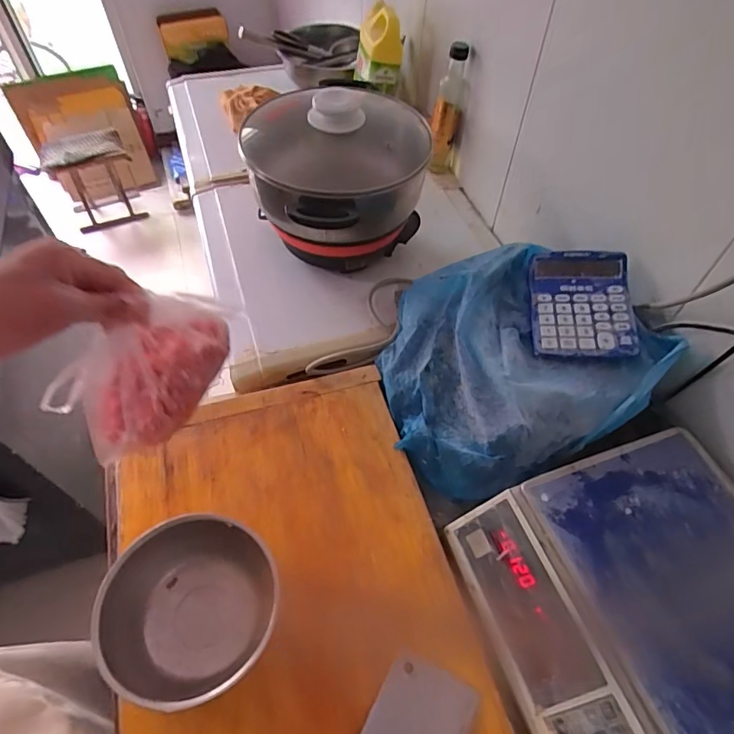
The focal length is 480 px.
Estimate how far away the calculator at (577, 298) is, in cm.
60.1
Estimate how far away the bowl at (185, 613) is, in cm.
48.8
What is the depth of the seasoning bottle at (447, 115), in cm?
95.5
